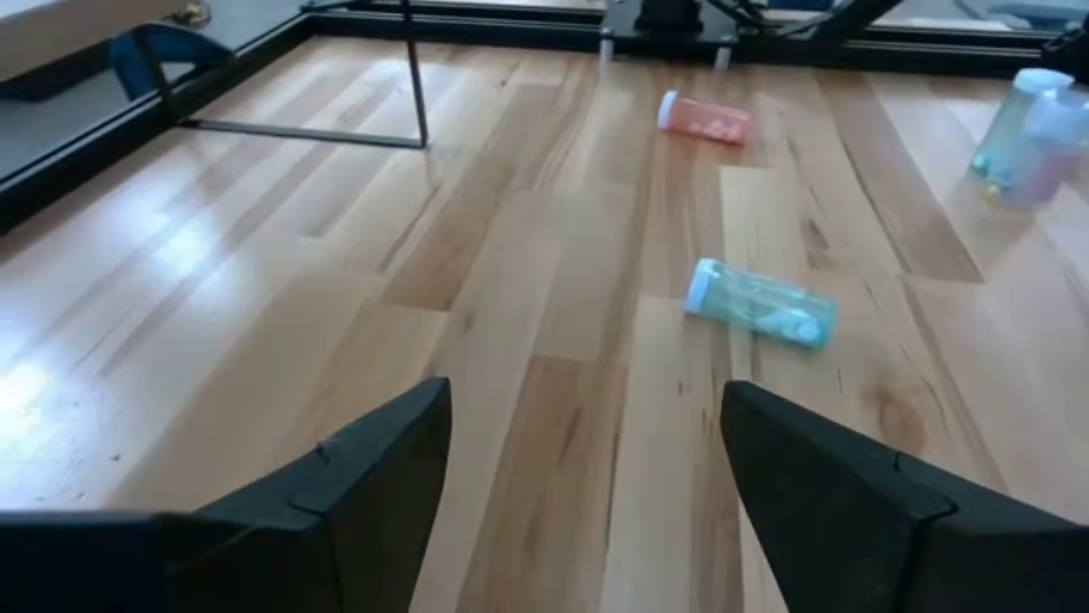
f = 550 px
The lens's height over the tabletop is 18.3 cm.
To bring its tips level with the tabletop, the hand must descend 9.4 cm.
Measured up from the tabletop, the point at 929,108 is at 0.0 cm.
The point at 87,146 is 1.6 cm above the tabletop.
